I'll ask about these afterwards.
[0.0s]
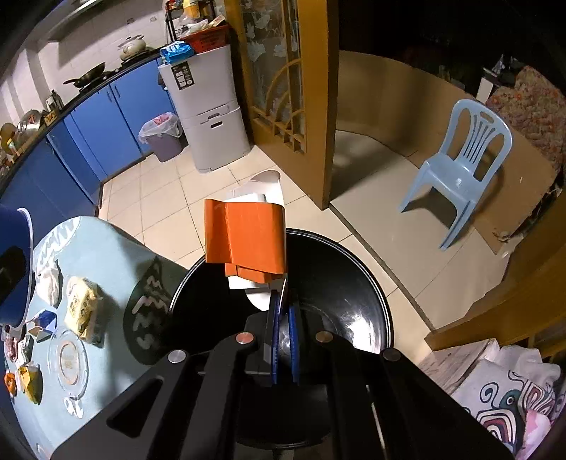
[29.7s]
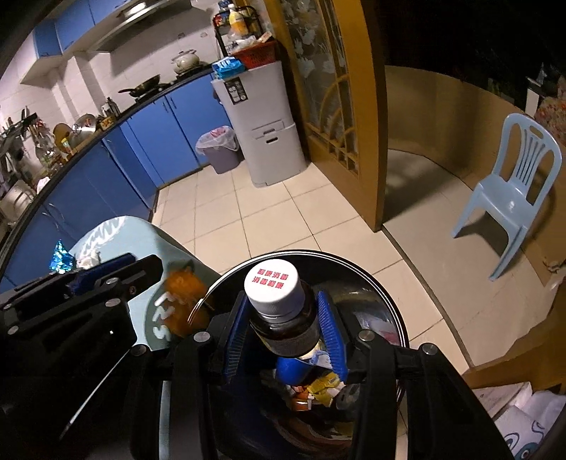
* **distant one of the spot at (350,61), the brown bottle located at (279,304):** The spot at (350,61)
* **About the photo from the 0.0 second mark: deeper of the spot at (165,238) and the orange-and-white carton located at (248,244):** The spot at (165,238)
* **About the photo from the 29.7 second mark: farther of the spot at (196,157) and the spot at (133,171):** The spot at (196,157)
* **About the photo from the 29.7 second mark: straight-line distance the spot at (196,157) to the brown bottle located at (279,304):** 182.8 centimetres
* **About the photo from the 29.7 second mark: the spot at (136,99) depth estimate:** 125.6 centimetres
